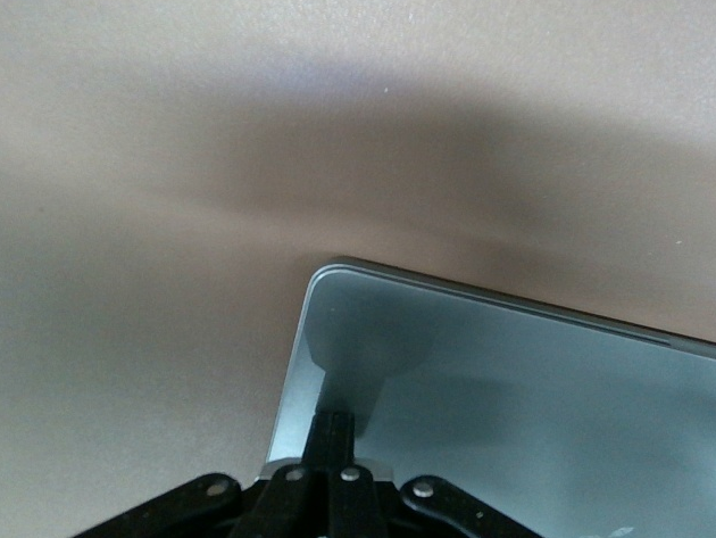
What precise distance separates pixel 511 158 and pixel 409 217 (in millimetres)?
34

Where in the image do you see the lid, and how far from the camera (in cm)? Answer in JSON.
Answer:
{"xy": [505, 383], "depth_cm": 15.6}

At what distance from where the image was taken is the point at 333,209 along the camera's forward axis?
0.132 metres

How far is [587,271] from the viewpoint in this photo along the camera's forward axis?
0.470 ft

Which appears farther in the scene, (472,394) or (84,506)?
(84,506)

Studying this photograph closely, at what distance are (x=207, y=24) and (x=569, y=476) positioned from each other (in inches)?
8.06

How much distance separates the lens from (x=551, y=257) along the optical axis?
14.1 centimetres

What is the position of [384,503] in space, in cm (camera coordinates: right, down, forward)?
(0.7, 6.0, 11.2)

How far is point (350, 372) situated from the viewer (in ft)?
0.501

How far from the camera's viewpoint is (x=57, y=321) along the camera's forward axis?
14.7 cm

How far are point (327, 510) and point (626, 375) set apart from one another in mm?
121

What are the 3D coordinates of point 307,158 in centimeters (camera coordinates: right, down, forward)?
(-1.4, -3.1, 12.5)

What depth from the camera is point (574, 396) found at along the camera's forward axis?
0.160 meters

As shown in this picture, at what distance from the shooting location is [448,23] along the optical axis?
4.36 inches

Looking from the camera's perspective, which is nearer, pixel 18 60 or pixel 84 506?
pixel 18 60

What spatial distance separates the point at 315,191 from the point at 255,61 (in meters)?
0.037

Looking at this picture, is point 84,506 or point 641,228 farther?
point 84,506

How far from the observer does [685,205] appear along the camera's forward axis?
13.4 centimetres
